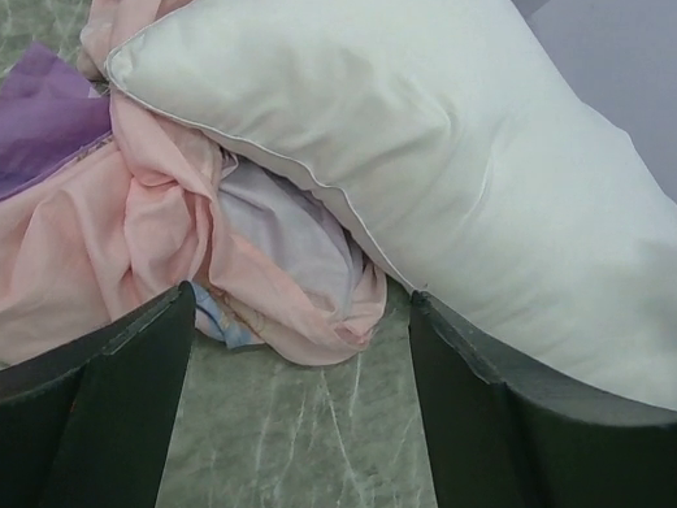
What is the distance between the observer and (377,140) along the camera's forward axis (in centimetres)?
34.5

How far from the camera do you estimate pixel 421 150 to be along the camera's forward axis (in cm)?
34.5

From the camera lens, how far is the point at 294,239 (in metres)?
0.43

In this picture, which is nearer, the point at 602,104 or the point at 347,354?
the point at 347,354

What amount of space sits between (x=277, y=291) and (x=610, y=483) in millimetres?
329

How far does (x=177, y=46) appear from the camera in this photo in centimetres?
32.2

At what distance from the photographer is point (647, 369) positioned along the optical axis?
0.45m

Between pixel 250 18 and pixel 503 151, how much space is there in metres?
0.20

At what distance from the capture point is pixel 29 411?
0.07 m

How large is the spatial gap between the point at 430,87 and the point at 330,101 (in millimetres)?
67

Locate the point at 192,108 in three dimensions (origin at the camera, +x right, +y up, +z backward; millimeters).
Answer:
(-97, 97, -333)

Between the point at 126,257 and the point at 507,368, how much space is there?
0.28 metres

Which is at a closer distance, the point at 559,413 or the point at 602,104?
the point at 559,413

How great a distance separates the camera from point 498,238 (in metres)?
0.38

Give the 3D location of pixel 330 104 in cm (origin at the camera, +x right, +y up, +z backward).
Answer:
(-0.5, 10.0, -33.6)

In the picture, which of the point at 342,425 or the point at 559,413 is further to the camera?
the point at 342,425

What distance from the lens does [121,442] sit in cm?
9.8

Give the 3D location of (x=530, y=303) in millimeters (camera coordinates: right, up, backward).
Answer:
(151, -39, -405)

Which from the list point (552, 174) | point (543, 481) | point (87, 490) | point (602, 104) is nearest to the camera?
point (543, 481)

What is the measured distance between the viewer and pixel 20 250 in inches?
11.35

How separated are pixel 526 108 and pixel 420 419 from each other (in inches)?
11.72

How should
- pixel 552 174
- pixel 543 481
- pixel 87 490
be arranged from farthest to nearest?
pixel 552 174, pixel 87 490, pixel 543 481

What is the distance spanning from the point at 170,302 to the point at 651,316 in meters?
0.43
